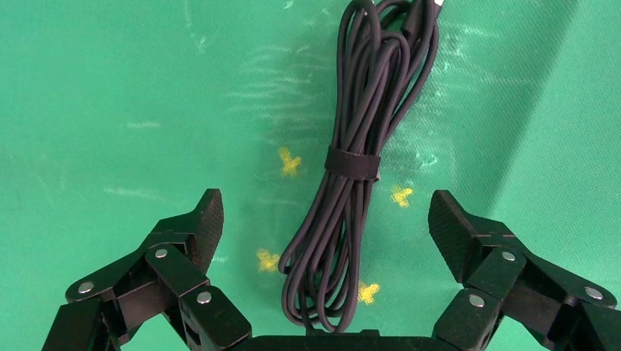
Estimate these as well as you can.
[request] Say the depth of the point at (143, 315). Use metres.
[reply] 0.102
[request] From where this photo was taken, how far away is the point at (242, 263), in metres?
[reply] 0.199
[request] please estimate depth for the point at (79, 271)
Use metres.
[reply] 0.209
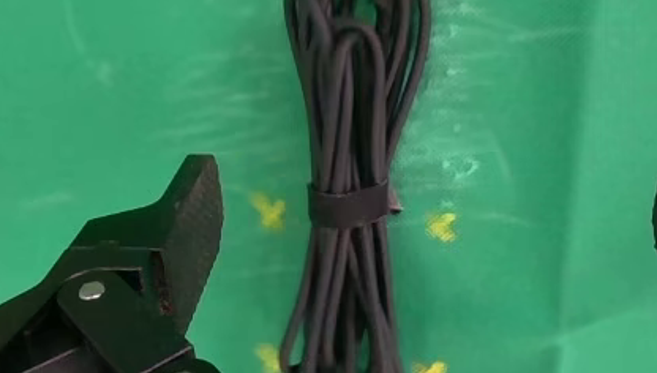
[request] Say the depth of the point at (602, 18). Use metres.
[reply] 0.221
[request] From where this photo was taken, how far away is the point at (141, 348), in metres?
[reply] 0.098
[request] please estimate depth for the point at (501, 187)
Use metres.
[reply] 0.244
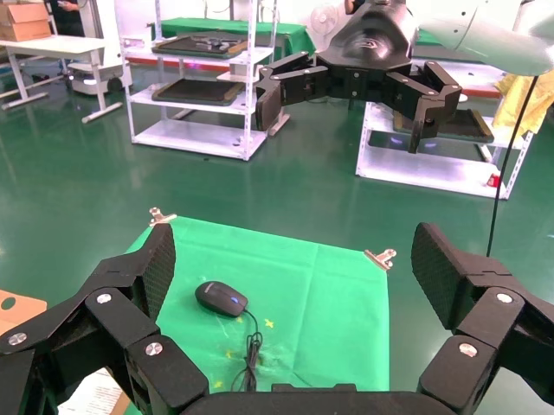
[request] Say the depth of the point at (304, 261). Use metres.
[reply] 0.822
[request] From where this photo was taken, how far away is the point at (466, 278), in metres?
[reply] 0.118
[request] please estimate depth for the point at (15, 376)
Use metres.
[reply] 0.077
